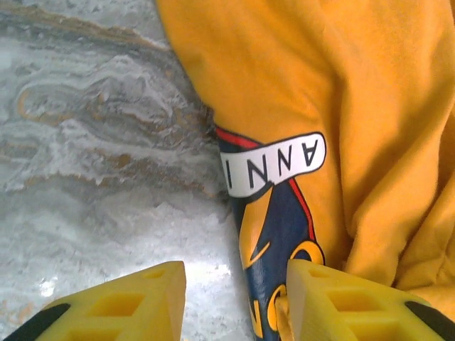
Q: Is the separation between the printed graphic @ [274, 220] and the tool tip below 2 cm?
A: no
